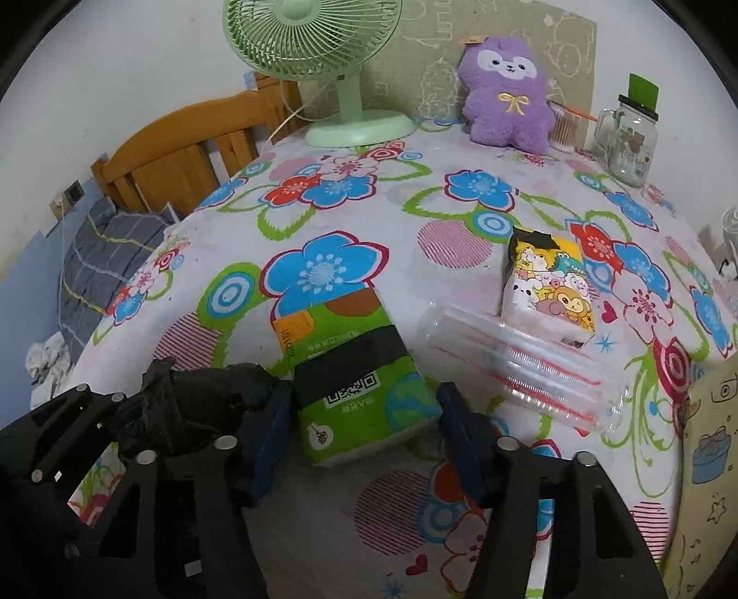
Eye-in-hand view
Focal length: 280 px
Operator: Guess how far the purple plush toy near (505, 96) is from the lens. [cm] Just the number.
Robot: 26.0
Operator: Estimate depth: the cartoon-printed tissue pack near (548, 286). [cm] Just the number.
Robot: 12.4
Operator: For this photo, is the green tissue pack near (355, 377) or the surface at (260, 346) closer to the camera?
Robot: green tissue pack near (355, 377)
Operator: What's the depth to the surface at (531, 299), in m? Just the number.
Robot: 0.121
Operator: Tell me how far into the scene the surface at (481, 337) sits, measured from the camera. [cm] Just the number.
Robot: 14.0
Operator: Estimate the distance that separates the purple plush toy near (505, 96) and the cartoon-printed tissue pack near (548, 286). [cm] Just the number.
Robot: 32.2
